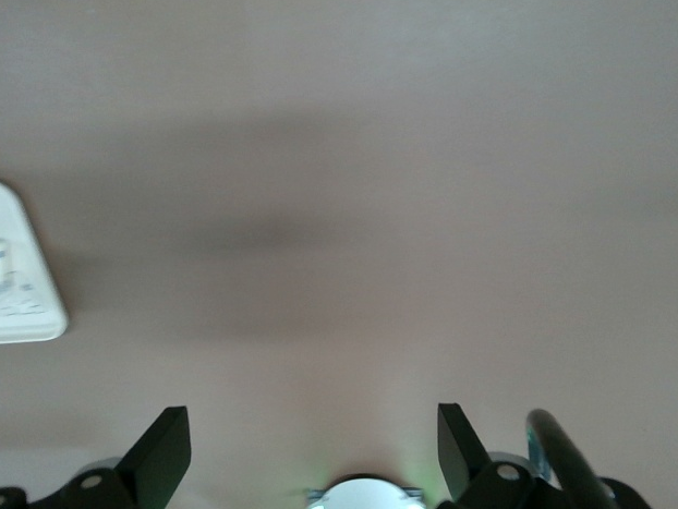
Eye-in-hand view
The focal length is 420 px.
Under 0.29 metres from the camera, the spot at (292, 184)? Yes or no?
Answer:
no
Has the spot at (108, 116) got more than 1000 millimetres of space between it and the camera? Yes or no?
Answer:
no
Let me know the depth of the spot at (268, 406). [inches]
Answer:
24.0 inches
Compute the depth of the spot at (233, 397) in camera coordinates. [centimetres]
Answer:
60.5 centimetres
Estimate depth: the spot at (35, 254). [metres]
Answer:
0.521 metres
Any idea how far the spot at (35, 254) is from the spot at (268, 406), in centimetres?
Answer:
36.3 centimetres
